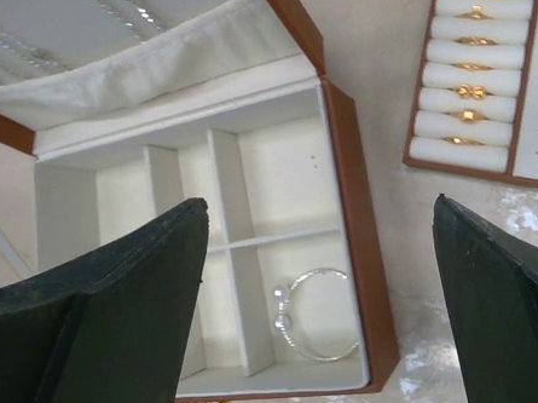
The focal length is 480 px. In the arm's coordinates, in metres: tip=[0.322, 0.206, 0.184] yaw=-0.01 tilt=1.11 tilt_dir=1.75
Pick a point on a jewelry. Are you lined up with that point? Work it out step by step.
Jewelry: pixel (282, 294)
Where the gripper would land if it went straight down: (414, 228)
Gap right in the picture ≈ -0.092 m
Gap up in the picture ≈ -0.043 m
Picture right, in the arm's axes = (cos(yaw), sin(yaw)) = (cos(-0.01), sin(-0.01)) = (1.000, -0.010)
Picture up, in the arm's axes = (-sin(yaw), cos(yaw)) = (0.010, 1.000)
Move = gap right × picture right + gap up × picture up = -0.092 × (1.000, -0.010) + (-0.043) × (0.010, 1.000) = (-0.092, -0.042) m
Target = tip + move = (0.322, 0.206) + (-0.092, -0.042) = (0.230, 0.164) m
Length of the move = √((-0.092)² + (-0.042)²) = 0.101 m
Lined up (within 0.02 m)? 0.101 ≥ 0.02, so no
